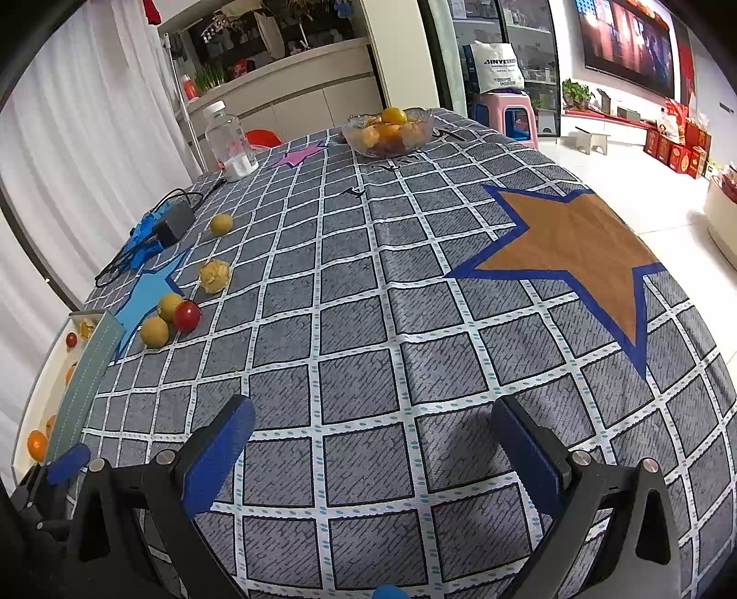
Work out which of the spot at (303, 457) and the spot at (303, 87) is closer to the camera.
spot at (303, 457)

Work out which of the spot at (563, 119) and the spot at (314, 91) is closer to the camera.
spot at (314, 91)

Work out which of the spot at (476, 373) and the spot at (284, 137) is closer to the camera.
spot at (476, 373)

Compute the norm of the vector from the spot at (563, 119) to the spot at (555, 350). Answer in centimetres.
245

